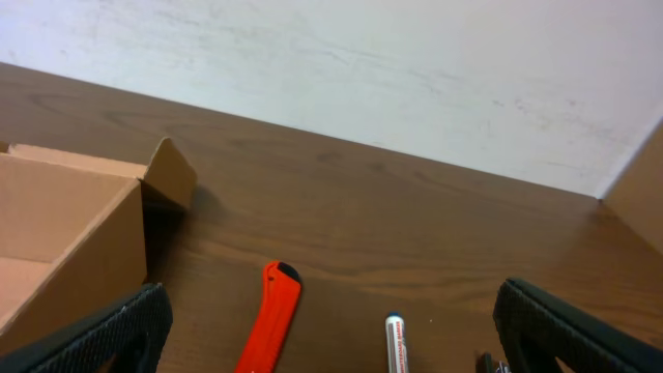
Prompt: Report the depth value at the surface at (642, 189). Report lengths in centimetres.
Response: roughly 59.0 centimetres

Prompt: I'd like to know which is nearer the camera: the surface at (523, 219) or the surface at (116, 309).
Response: the surface at (116, 309)

Prompt: Work out how far the surface at (30, 144) is from the camera's viewpoint. Report lengths in centimetres.
Response: roughly 40.0 centimetres

Prompt: Measure the surface at (30, 144) to the surface at (523, 219), straight line. Report lengths in centimetres.
Response: roughly 68.2 centimetres

Prompt: farther from camera: the surface at (451, 300) or the surface at (24, 265)?
Response: the surface at (451, 300)

